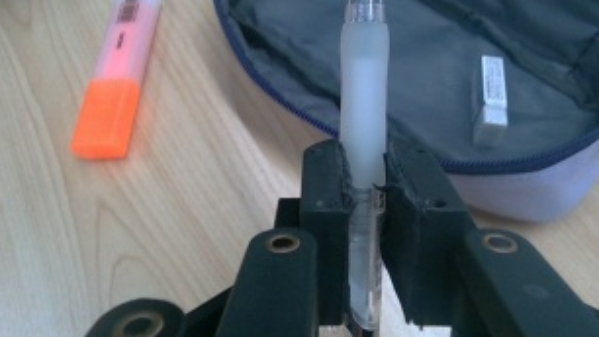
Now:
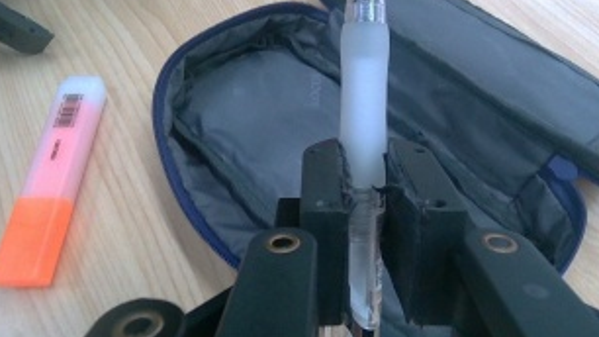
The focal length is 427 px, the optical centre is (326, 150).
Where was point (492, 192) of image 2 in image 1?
[549, 64]
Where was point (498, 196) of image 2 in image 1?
[555, 67]
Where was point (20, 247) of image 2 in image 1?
[97, 120]
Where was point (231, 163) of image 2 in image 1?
[287, 46]
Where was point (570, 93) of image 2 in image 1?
out of view
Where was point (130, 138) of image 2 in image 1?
[186, 36]
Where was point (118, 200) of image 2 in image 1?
[181, 87]
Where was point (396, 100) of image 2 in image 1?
out of view
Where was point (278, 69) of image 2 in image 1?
out of view
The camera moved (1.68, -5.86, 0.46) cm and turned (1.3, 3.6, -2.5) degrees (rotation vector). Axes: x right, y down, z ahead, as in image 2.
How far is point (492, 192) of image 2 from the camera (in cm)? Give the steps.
Same point in image 1: (549, 64)
Lens distortion: small
Without the rotation = (549, 64) rotated by (-1.3, -3.6, 2.5) degrees = (518, 85)
Parallax in y = 85 - 192 = -107 px
Pixels from centre = 85 - 150 = -65 px
Depth = (focal length * move down - pixels from centre * move ahead) / parallax = (427 * (-5.86) - (-65) * 0.46) / (-107) = (-2502.22 - (-29.9)) / (-107) = -2472.32 / (-107) = 23.1 cm
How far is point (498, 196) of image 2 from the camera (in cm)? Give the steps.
Same point in image 1: (555, 67)
Lens distortion: small
Without the rotation = (555, 67) rotated by (-1.3, -3.6, 2.5) degrees = (524, 89)
Parallax in y = 89 - 196 = -107 px
Pixels from centre = 89 - 150 = -61 px
Depth = (focal length * move down - pixels from centre * move ahead) / parallax = (427 * (-5.86) - (-61) * 0.46) / (-107) = (-2502.22 - (-28.06)) / (-107) = -2474.16 / (-107) = 23.1 cm
